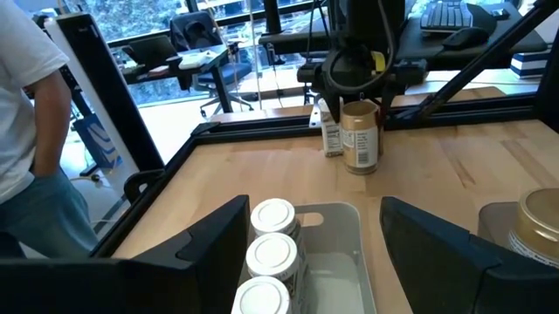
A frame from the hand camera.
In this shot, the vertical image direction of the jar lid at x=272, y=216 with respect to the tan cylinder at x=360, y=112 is down.
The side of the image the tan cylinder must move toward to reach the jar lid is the left.
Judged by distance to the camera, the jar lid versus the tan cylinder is closer.
